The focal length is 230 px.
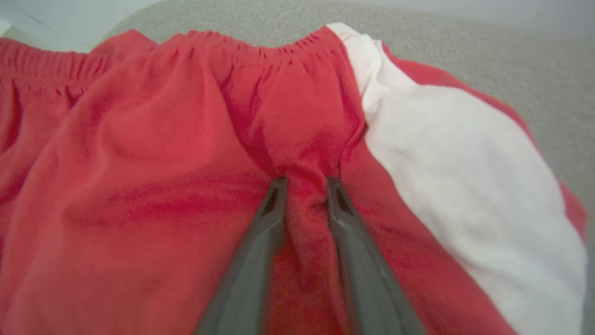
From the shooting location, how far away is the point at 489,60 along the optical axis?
119 mm

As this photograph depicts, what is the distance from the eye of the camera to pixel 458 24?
0.430 feet

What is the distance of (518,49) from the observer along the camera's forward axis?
0.381 ft

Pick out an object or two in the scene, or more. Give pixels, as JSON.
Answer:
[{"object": "elastic waistband", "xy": [260, 48]}, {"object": "red shorts", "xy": [153, 153]}, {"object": "white side panel", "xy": [455, 176]}]

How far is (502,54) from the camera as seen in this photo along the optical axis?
0.381 ft

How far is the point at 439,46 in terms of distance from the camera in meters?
0.133

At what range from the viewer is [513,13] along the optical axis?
14.0 cm

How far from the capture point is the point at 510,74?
0.112 m

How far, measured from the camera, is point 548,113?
0.320ft
